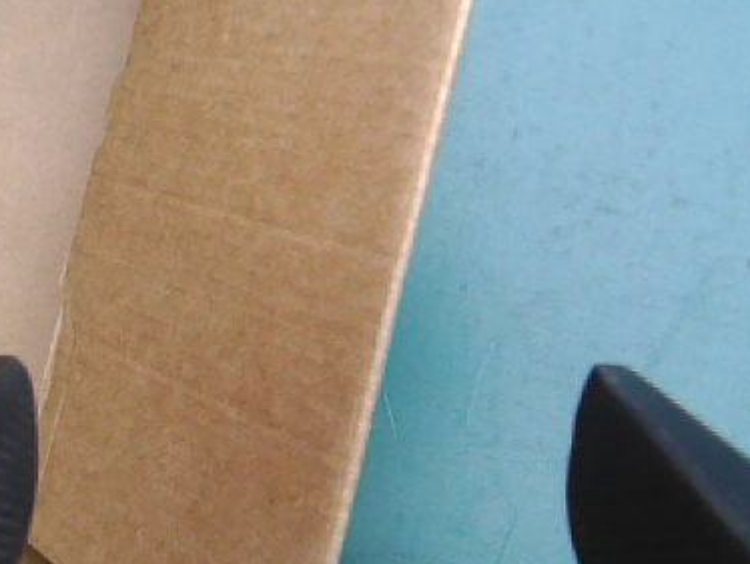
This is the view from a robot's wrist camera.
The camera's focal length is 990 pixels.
**Question:** How far laterally do the gripper fingers have to travel to be aligned with the box located at (57, 37)?
**Answer:** left 7.3 cm

**Question:** how far do I still have to push forward to be even with the box located at (57, 37)
**Answer:** around 19.3 cm

